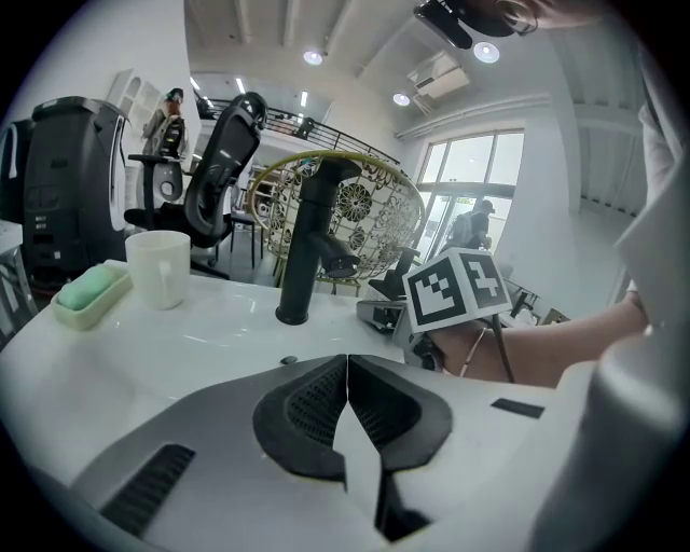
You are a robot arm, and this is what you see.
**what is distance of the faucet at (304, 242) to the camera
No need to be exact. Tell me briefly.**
From the lens, the faucet at (304, 242) is about 7 in away.

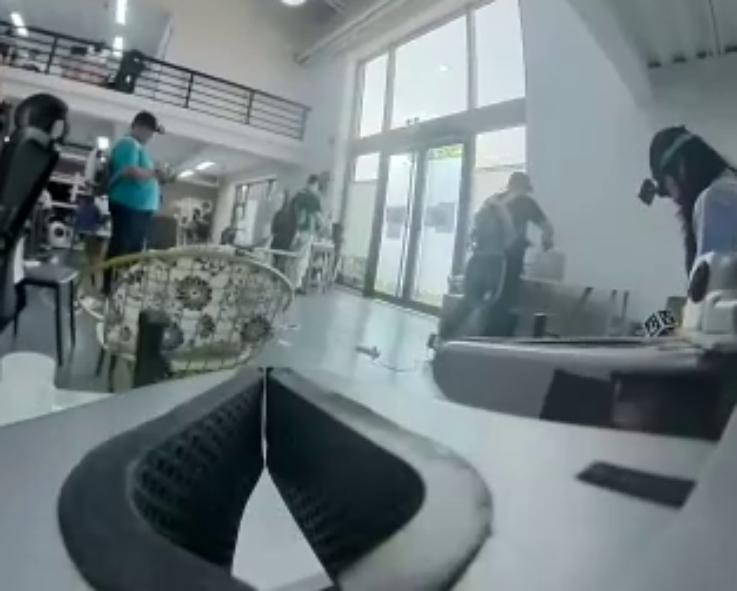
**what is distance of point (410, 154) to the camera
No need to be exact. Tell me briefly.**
From the lens, point (410, 154) is about 195 in away.

